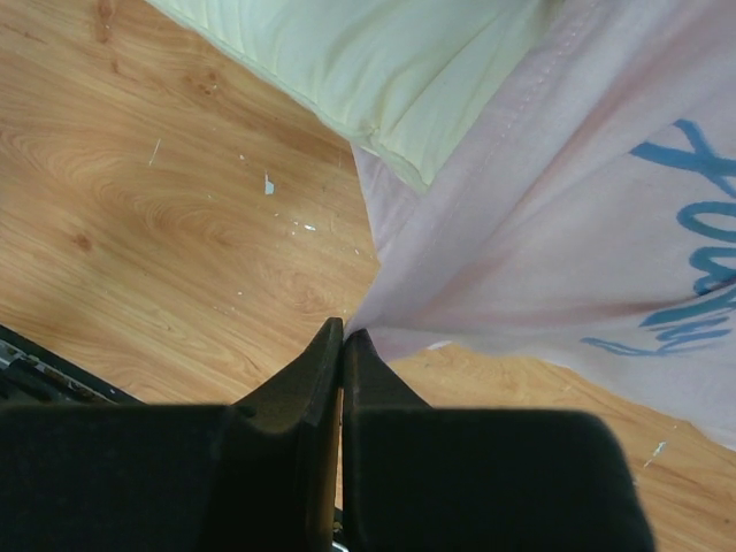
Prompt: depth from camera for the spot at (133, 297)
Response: 0.37 meters

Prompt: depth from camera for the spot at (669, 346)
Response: 0.27 meters

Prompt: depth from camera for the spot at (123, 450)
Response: 0.03 meters

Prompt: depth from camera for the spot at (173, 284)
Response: 0.36 meters

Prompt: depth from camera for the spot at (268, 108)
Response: 0.31 meters

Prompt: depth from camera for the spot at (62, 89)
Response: 0.34 meters

